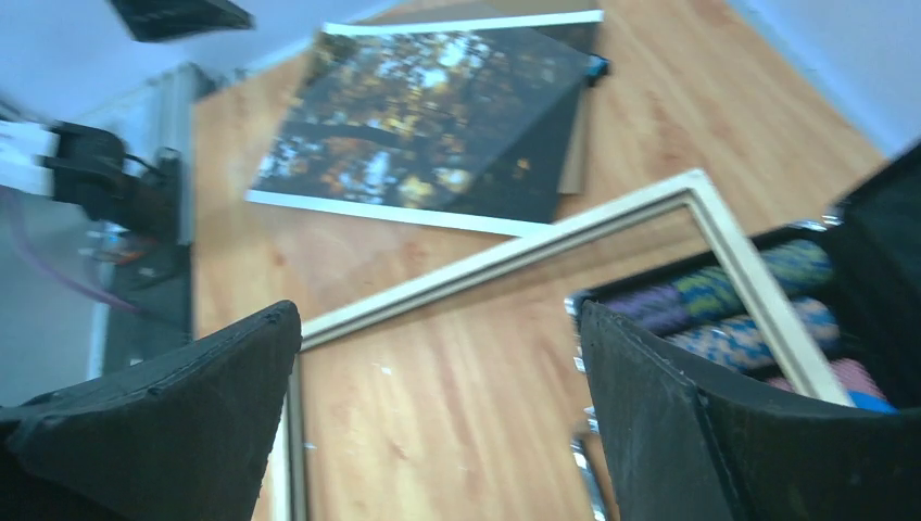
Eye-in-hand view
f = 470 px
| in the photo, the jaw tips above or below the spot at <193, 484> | above |
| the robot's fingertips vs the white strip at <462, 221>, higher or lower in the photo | lower |
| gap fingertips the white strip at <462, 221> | 33.9 cm |
